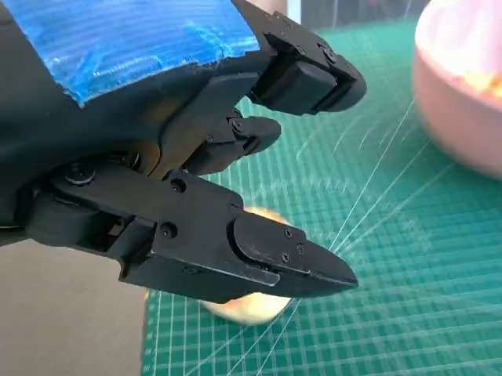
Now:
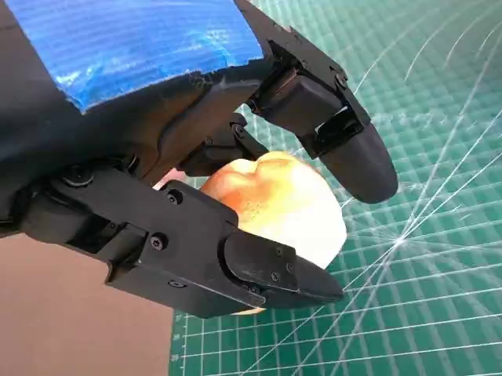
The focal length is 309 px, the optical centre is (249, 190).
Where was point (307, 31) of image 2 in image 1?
hidden
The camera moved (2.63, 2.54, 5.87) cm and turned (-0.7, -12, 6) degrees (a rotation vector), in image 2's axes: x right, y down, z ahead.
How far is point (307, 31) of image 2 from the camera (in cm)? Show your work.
In image 1: hidden, so can't triangulate
Depth by eye ≈ 29.3 cm
